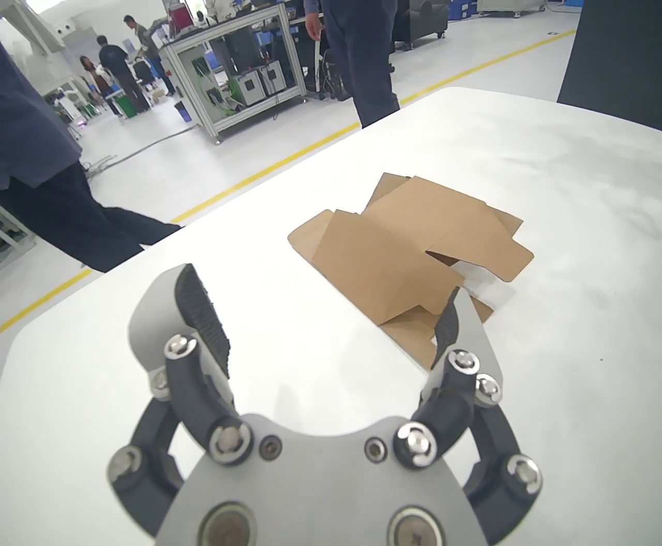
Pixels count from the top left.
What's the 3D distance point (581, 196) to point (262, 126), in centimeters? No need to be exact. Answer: About 297 centimeters apart.
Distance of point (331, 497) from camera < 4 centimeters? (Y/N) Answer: N
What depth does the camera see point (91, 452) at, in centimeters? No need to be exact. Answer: I'd estimate 22 centimeters.
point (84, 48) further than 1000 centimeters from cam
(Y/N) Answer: N
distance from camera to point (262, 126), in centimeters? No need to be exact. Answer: The camera is 263 centimeters from point (262, 126).
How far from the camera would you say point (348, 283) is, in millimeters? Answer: 255 millimeters.
